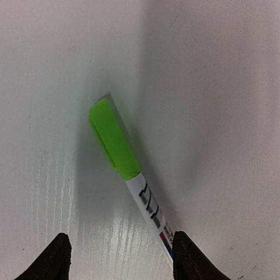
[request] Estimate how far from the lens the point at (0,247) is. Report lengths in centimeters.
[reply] 12.2cm.
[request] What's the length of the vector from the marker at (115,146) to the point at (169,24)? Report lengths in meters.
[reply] 0.073m.
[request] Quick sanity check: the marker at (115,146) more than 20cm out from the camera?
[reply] No.
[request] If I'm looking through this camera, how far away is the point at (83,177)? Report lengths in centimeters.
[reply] 11.0cm.
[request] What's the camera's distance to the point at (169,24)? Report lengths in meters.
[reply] 0.098m.
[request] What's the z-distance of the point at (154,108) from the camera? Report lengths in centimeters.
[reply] 10.4cm.
